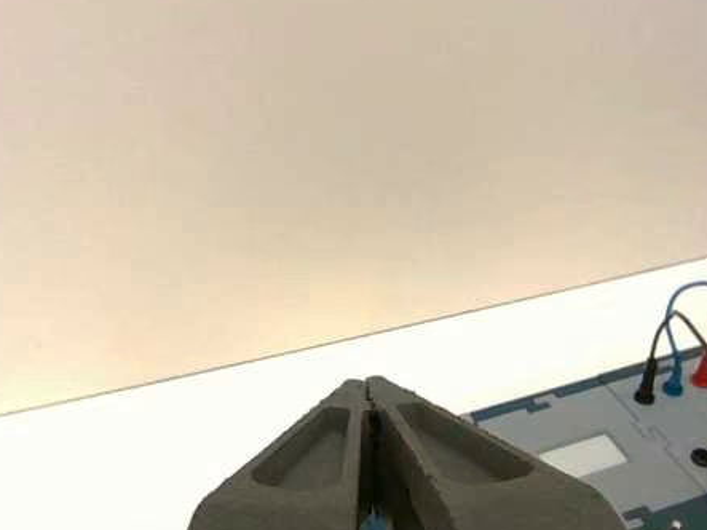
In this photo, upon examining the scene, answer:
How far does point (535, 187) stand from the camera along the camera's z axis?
638 mm

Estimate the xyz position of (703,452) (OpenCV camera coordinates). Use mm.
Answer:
(215, 116, 430)

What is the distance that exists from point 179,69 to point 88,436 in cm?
31.5

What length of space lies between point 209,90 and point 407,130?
16.3 cm

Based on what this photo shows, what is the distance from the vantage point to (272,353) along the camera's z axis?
0.650 metres

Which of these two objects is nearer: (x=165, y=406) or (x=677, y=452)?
(x=677, y=452)

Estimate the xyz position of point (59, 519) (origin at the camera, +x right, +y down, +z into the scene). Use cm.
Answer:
(-22.3, 19.4, 50.8)

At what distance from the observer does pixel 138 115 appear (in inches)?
19.61

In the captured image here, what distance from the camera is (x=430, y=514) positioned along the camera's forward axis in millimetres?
90

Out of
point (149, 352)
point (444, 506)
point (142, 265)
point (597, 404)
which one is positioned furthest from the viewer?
point (149, 352)

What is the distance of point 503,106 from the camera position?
58.5cm

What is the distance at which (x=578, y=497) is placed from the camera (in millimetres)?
83

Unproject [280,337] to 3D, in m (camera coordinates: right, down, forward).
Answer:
(-0.069, 0.068, 0.643)

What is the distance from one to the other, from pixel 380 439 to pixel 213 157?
442mm

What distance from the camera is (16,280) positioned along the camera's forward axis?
535 millimetres

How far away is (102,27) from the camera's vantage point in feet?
1.514

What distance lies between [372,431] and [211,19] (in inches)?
16.65

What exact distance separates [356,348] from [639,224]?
30.8cm

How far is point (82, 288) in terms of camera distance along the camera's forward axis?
0.557 meters

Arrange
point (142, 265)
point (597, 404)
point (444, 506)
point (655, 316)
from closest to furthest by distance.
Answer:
point (444, 506), point (597, 404), point (142, 265), point (655, 316)

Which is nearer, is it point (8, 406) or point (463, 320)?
point (8, 406)

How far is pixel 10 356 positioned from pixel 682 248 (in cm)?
66.1

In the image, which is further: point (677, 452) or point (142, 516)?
point (142, 516)
